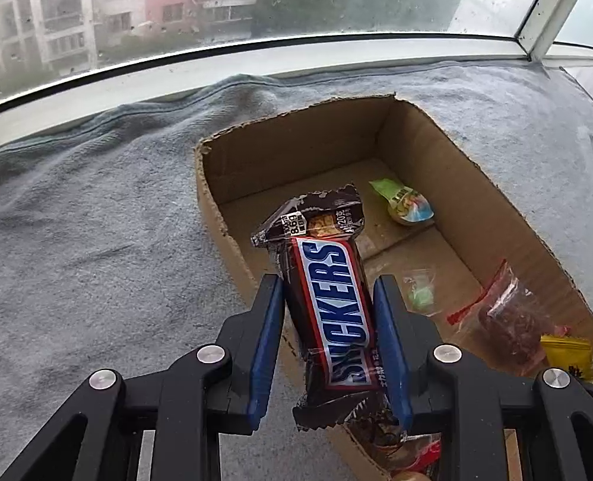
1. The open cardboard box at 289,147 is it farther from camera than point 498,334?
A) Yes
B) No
A
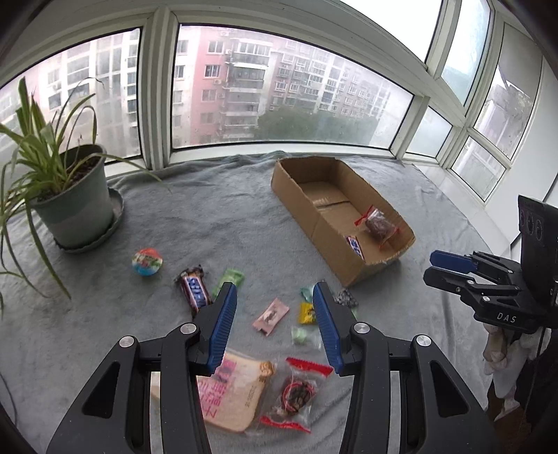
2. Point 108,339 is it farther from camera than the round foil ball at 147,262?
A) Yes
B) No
B
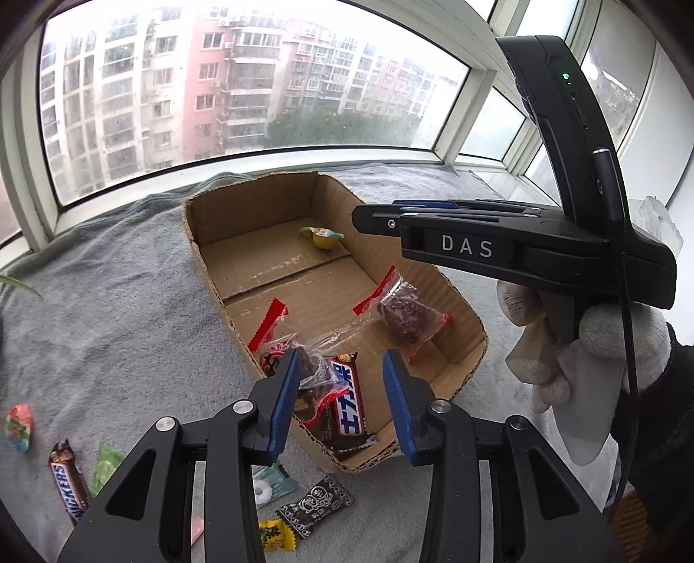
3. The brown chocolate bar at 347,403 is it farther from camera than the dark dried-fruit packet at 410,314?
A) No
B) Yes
A
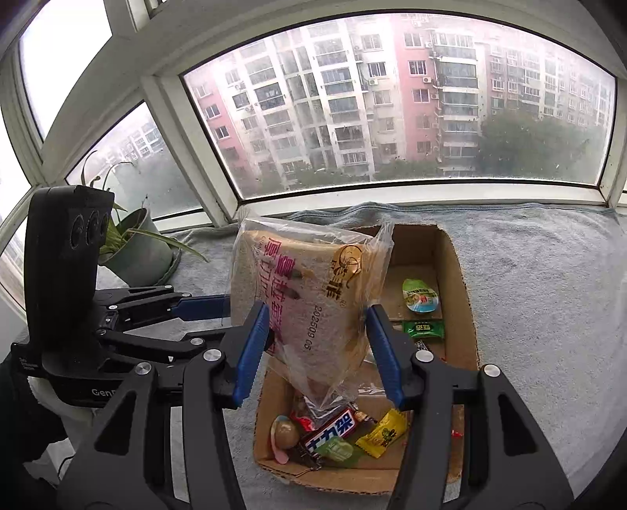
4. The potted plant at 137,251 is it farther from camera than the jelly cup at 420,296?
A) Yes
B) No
A
